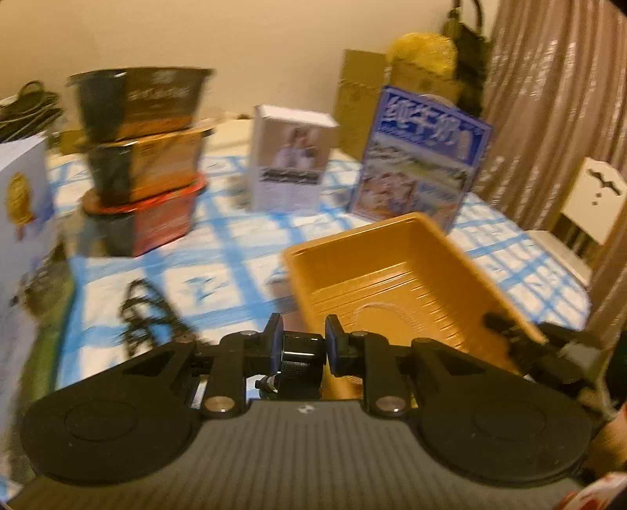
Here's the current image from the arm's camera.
(1) Depth of the point at (x=286, y=44) from the viewer (cm)? Tell me briefly.
Solution: It's 104.8 centimeters away.
(2) 66 centimeters — is the point at (x=485, y=104) closer than that to the camera?
Solution: no
(3) Along the viewing direction, how far away is the point at (x=136, y=351) (cm)? Tell me briefly.
Solution: The point at (x=136, y=351) sits about 25.4 centimeters away.
(4) Which is at less depth: the point at (x=384, y=300) or the point at (x=94, y=139)? Tell me briefly.
Solution: The point at (x=94, y=139) is closer.
(5) So how far away from us is the point at (x=352, y=211) in this picture (cm)? Tell me briefly.
Solution: Around 61.2 centimeters.
(6) Depth to the point at (x=489, y=57), please. Give it in cm. Tell me briefly.
Solution: It's about 141.0 centimeters away.
(7) Tell me the distance between the point at (x=384, y=300) and the point at (x=94, y=139). Give it in cm. Tell me briefly.
Solution: Best guess: 42.2 centimeters.
